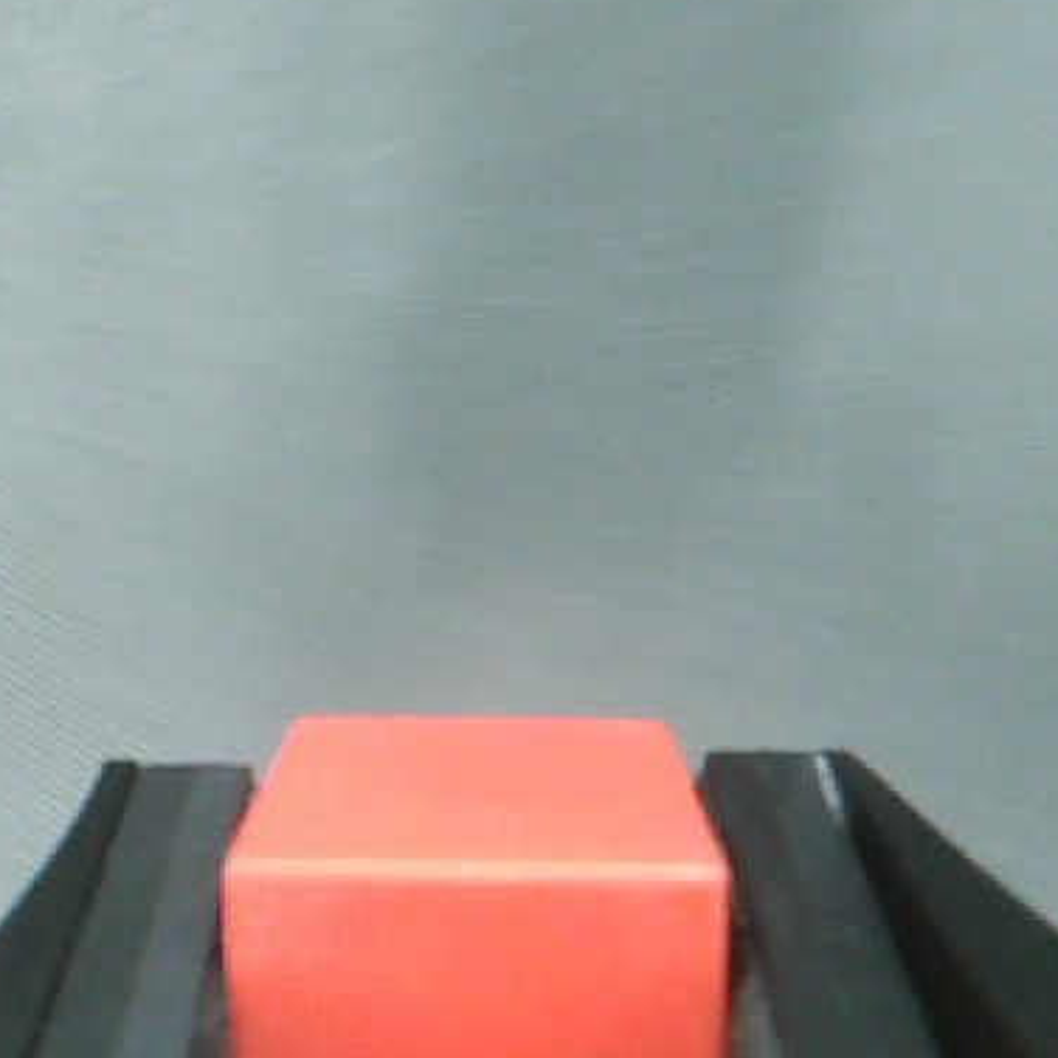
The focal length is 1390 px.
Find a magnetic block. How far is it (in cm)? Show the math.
Pixel: (476, 907)
Edges: (226, 956), (727, 956)
Apparent size = 727 − 226 = 501 px
Actual size ≈ 3.3 cm
Distance from the camera = focal length × actual size ÷ apparent size = 1390 × 3.3 ÷ 501 = 9.2 cm
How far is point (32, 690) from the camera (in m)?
0.21
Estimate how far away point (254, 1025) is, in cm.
9.5
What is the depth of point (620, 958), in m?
0.09
